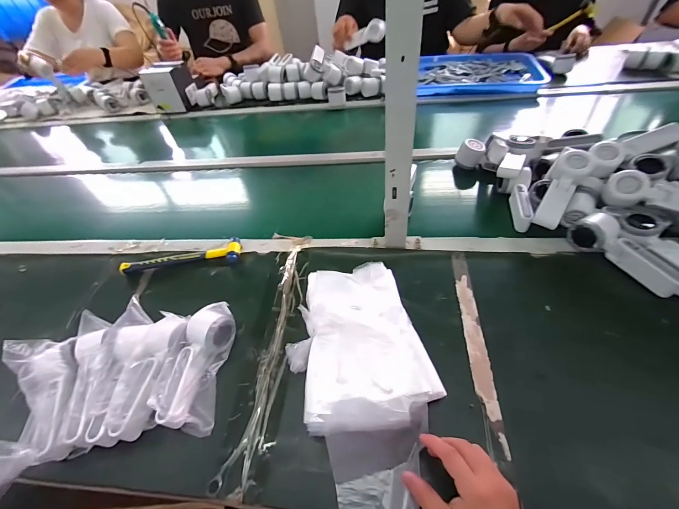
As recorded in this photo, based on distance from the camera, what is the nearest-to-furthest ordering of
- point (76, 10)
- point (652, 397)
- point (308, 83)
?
point (652, 397) < point (308, 83) < point (76, 10)

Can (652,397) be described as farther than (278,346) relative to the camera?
Yes

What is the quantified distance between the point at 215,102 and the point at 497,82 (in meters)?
1.044

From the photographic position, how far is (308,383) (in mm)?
409

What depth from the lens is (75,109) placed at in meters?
1.336

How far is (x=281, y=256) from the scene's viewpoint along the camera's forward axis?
0.625 meters

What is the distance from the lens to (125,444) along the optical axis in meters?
0.428

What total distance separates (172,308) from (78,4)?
1621mm

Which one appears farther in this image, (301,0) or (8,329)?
(301,0)

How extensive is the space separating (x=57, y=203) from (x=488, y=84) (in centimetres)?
205.1

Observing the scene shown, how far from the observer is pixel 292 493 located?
375 millimetres

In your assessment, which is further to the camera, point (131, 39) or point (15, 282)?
point (131, 39)

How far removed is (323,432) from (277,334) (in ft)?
0.580

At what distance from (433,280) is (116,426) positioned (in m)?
0.516

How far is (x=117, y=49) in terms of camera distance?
4.561 feet

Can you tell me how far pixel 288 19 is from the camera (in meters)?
2.232

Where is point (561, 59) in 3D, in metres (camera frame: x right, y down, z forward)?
(0.751, -0.660, 1.042)

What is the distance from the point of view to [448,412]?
16.31 inches

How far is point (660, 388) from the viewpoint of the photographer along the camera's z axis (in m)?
0.562

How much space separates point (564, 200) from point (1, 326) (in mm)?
1076

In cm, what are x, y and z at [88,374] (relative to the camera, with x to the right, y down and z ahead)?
(-35.8, 17.1, 44.0)

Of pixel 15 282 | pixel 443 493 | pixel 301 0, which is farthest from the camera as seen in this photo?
pixel 301 0

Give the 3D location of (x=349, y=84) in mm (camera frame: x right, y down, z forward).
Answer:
(37, -605, 1099)
